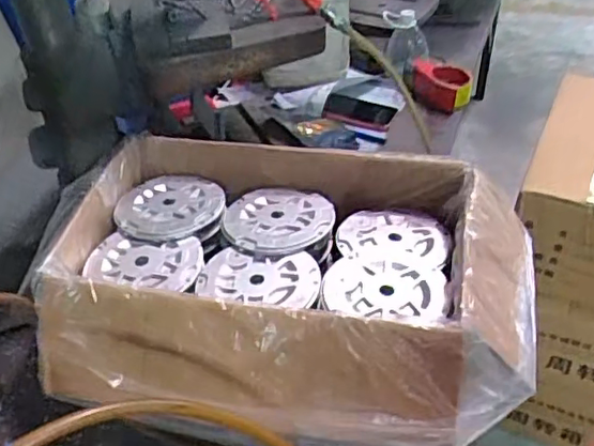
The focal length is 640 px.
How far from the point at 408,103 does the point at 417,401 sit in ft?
2.376

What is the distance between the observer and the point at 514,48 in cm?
239.2

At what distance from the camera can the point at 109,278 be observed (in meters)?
0.727

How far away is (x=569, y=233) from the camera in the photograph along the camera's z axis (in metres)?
1.063

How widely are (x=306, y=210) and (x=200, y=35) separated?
262 mm

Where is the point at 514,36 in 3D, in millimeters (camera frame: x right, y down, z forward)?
(818, -702, 2421)

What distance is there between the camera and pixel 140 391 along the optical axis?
0.646m

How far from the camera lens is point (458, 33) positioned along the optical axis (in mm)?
1781

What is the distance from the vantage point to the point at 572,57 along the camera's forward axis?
2.454 metres

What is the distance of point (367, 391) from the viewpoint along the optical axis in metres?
0.597

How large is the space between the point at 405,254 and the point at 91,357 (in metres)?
0.361

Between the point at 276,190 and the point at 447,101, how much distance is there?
53.3 cm

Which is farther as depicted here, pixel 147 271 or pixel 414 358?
pixel 147 271

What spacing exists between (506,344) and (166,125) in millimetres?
572

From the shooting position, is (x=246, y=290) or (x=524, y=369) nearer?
(x=524, y=369)

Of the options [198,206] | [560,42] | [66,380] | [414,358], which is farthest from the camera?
[560,42]

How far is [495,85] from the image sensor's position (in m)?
2.277

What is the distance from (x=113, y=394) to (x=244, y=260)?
0.201m

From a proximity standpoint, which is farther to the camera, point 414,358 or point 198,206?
point 198,206

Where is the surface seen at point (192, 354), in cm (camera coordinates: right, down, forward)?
(-10.4, 13.1, 63.3)

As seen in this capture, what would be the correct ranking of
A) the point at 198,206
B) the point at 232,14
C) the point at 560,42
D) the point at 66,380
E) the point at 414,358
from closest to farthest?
the point at 414,358 → the point at 66,380 → the point at 198,206 → the point at 232,14 → the point at 560,42

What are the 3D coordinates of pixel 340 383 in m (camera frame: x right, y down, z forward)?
(0.041, 0.150, 0.600)

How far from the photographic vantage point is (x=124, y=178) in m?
0.817
